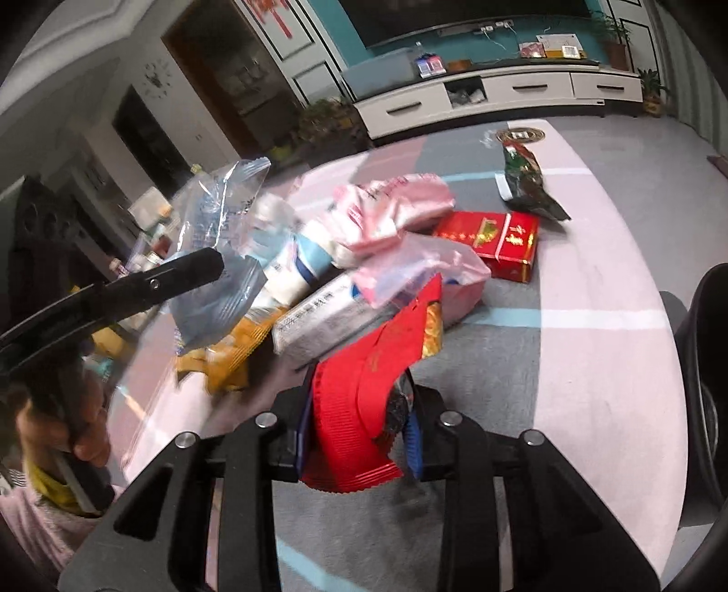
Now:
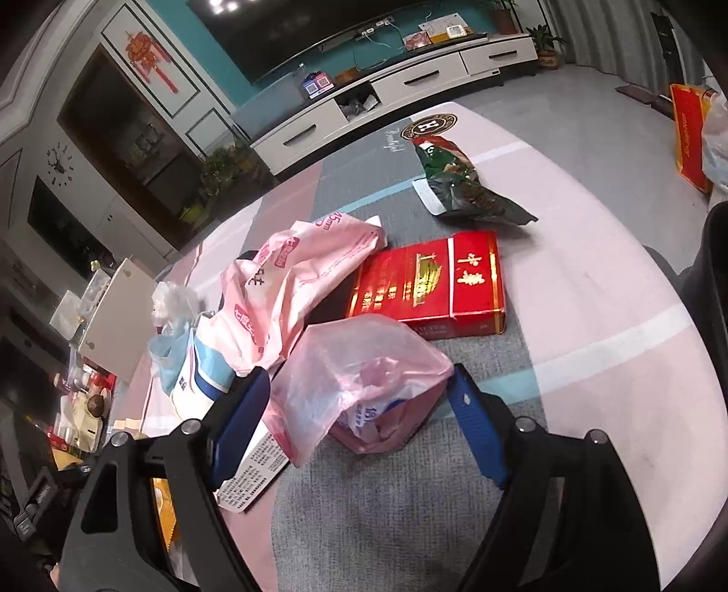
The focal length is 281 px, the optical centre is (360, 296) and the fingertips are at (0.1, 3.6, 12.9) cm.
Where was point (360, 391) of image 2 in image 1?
[437, 261]
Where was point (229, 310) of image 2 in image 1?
[340, 213]
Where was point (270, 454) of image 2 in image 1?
[340, 321]
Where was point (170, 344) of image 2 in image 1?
[267, 239]
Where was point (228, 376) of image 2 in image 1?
[324, 266]
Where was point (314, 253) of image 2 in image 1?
[412, 195]
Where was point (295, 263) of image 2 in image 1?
[400, 195]
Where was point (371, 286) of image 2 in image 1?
[448, 229]
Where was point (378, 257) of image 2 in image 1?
[457, 213]
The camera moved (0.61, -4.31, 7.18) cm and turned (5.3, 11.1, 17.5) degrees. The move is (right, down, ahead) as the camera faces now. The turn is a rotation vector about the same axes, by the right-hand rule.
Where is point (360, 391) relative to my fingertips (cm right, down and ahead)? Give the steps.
Same point in image 1: (437, 261)
Lens distortion: small
Without the rotation = (437, 261) rotated by (-5.3, -11.1, -17.5) degrees = (372, 275)
Parallax in y = 275 - 391 = -116 px
Pixels from centre = 275 - 296 = -21 px
Depth = (focal length * move down - pixels from centre * move ahead) / parallax = (281 * (-4.31) - (-21) * 7.18) / (-116) = (-1211.11 - (-150.78)) / (-116) = -1060.33 / (-116) = 9.1 cm
Right of the camera = (x - centre x) * depth / focal length = (360 - 360) * 9.1 / 281 = 0.0 cm
Down from the camera = (y - centre y) * depth / focal length = (391 - 296) * 9.1 / 281 = 3.1 cm
From the fingertips = (right, down, depth) - fingertips = (0.0, 3.1, 9.1) - (0.1, 3.6, 12.9) = (-0.1, -0.5, -3.8) cm
Between the fingers? maybe
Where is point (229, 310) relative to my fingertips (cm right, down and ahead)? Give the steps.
Same point in image 1: (340, 213)
Lens distortion: too large to triangulate
Depth by eye ≈ 16.2 cm
Right of the camera ≈ -8.2 cm
Down from the camera ≈ 0.9 cm
From the fingertips = (right, down, depth) - fingertips = (-8.2, 0.9, 16.2) - (0.1, 3.6, 12.9) = (-8.3, -2.7, 3.3) cm
Between the fingers? no
